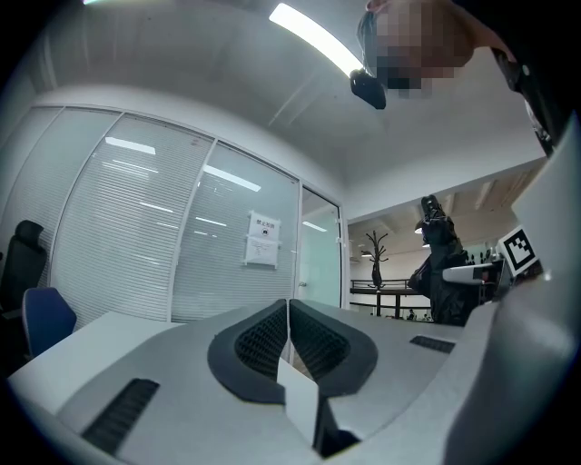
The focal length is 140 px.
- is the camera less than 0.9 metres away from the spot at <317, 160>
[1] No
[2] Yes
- [1]
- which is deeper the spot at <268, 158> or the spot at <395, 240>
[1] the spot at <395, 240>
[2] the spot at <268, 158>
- [1]
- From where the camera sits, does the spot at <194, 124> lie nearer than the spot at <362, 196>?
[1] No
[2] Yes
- [2]
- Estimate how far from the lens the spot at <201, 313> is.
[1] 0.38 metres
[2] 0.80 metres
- [2]
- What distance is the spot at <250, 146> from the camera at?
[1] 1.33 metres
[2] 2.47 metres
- [1]
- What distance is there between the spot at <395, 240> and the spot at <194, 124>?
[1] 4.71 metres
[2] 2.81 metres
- [1]
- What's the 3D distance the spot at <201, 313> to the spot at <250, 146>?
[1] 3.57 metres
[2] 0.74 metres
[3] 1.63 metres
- [3]
